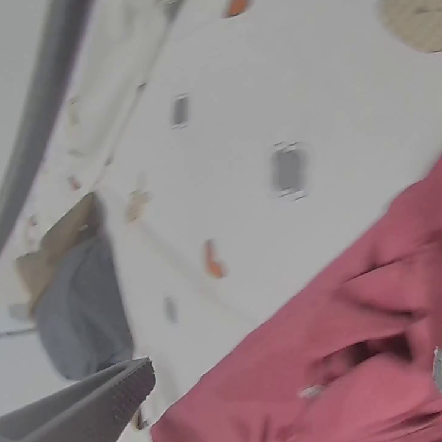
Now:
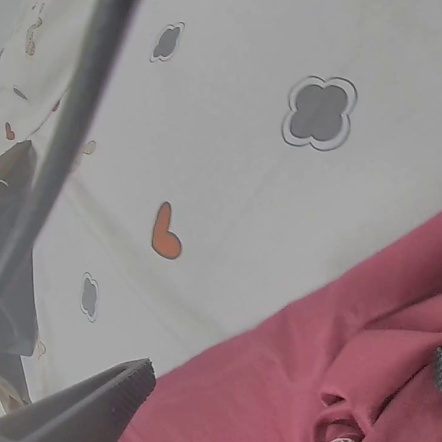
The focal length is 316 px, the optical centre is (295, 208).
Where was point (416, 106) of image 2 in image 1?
[345, 162]
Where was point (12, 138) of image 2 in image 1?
[77, 189]
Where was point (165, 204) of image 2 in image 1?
[209, 240]
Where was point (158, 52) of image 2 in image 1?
[176, 120]
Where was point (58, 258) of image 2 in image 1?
[142, 284]
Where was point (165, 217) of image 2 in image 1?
[210, 250]
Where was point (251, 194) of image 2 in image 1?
[258, 231]
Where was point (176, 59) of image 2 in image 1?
[189, 126]
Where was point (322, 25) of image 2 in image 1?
[279, 98]
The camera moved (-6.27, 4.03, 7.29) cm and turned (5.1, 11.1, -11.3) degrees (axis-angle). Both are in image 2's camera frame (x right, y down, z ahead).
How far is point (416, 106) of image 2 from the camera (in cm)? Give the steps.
In image 1: (345, 162)
Lens distortion: too large to triangulate
Depth ~ 14.5 cm
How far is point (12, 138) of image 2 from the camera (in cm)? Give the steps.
In image 1: (77, 189)
Lens distortion: too large to triangulate
Depth ~ 53.6 cm
